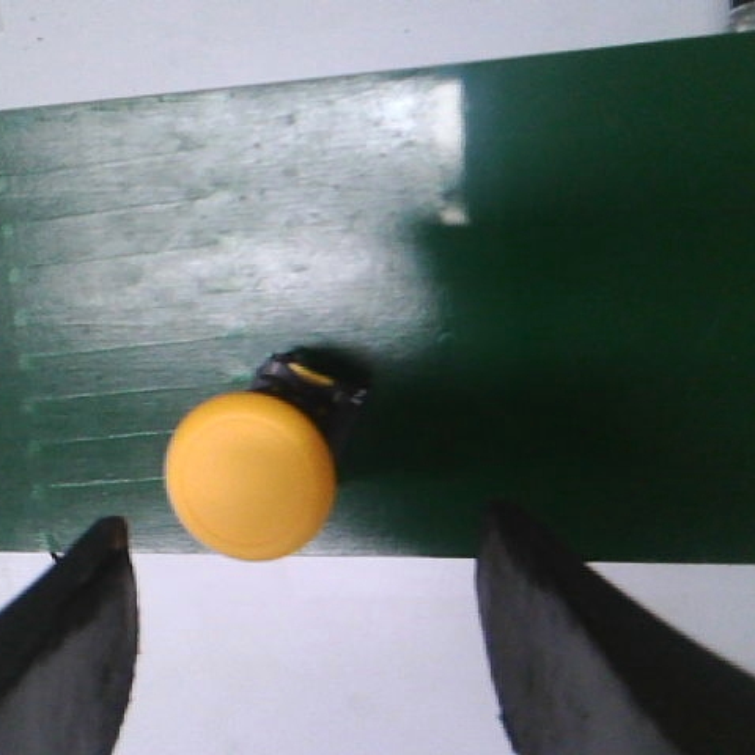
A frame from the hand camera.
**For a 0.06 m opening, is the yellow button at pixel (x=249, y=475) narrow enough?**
yep

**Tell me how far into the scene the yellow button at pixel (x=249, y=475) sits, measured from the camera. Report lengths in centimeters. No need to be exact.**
Its depth is about 18 cm.

